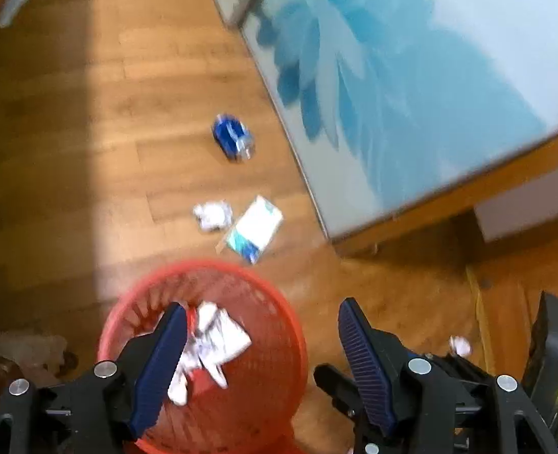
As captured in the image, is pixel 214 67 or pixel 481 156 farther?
pixel 214 67

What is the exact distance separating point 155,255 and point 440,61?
0.640 m

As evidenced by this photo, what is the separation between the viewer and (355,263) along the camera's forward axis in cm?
82.5

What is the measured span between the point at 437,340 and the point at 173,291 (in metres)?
0.863

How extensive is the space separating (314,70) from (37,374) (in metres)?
0.786

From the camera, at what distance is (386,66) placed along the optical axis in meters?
0.514

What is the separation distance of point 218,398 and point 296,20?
86.3cm

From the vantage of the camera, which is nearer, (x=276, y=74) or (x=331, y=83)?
(x=331, y=83)

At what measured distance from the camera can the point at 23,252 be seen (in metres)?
0.467

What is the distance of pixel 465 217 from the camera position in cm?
105.6

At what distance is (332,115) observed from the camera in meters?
0.674

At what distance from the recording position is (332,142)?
2.301 feet

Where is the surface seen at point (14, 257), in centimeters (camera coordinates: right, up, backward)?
(-51.9, -5.7, -45.4)

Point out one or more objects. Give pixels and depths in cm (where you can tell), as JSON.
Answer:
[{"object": "blue flower", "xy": [415, 58], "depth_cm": 45.7}, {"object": "flat white-and-teal carton", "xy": [254, 229], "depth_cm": 71.3}, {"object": "blue can", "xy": [233, 137], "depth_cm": 70.6}, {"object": "red mesh basket", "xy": [205, 268]}, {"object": "crumpled white paper", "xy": [213, 215], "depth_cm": 65.4}]

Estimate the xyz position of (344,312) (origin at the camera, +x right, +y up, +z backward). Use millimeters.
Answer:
(25, -32, -113)

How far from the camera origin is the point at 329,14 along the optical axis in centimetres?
57.6

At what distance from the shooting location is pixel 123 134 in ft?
2.069

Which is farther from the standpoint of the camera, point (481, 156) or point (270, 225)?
point (270, 225)
